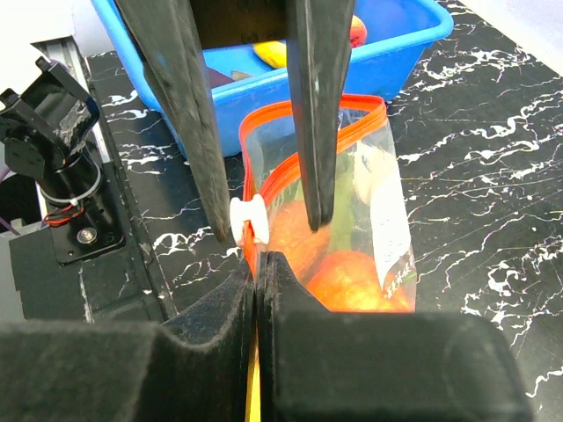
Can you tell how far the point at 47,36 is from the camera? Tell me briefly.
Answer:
590 millimeters.
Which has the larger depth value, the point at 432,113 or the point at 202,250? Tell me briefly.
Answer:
I think the point at 432,113.
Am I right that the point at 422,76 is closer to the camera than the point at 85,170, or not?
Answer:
no
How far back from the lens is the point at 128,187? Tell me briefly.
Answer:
Its depth is about 466 millimeters.
